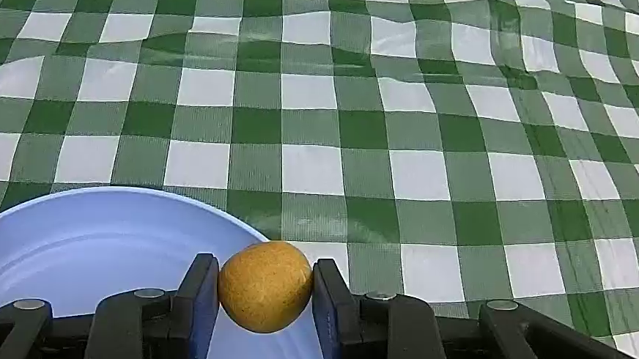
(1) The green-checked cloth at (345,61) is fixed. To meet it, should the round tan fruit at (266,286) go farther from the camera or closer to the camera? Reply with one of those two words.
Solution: farther
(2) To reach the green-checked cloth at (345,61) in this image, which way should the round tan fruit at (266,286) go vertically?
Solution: up
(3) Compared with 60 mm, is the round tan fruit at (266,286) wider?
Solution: No
